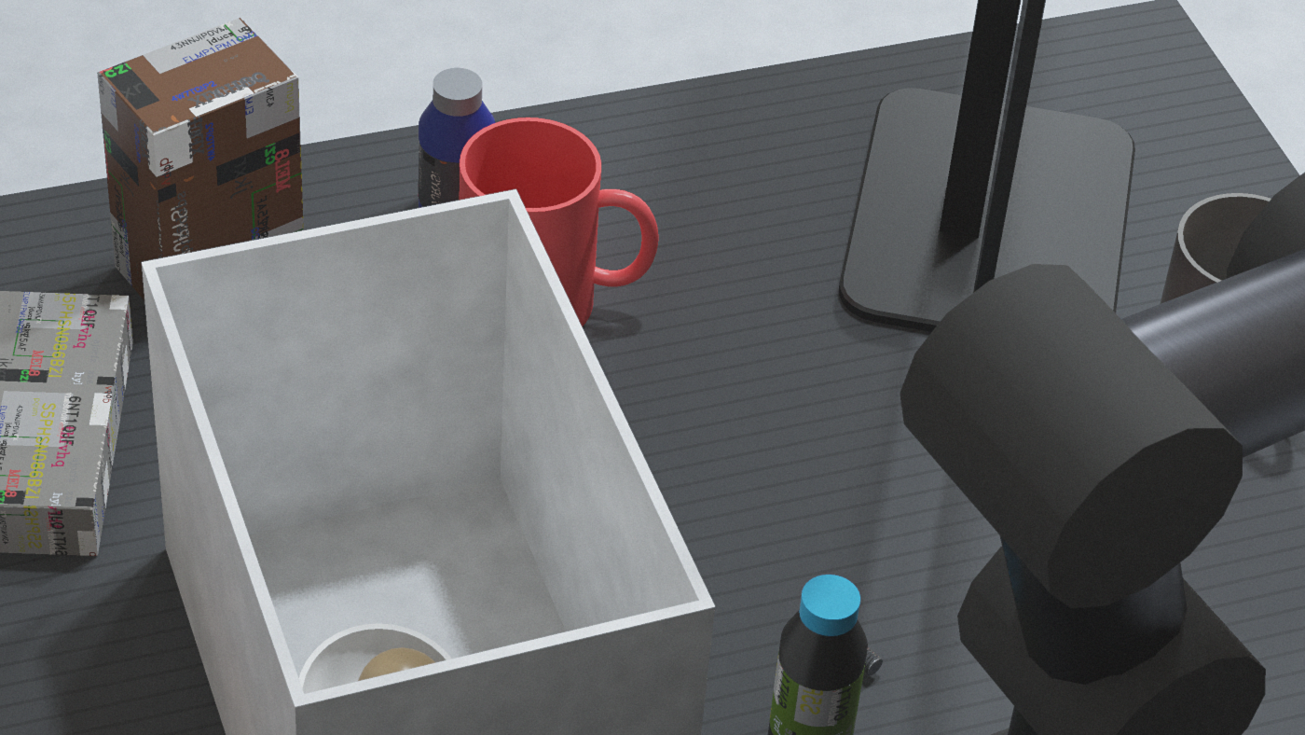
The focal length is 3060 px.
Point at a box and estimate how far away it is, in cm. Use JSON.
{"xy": [200, 147], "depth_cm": 175.3}
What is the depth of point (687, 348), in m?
1.847
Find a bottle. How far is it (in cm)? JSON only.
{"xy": [820, 662], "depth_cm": 156.5}
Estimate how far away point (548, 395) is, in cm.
161.1
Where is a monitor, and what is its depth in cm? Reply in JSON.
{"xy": [947, 197], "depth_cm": 189.9}
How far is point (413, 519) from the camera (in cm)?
173.4
